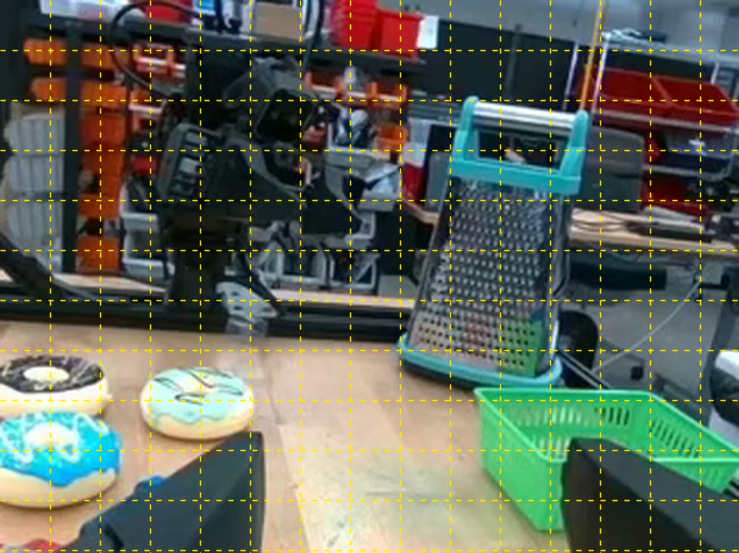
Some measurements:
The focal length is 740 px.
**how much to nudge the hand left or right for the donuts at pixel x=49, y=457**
17.7 cm to the left

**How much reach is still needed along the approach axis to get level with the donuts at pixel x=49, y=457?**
27.5 cm

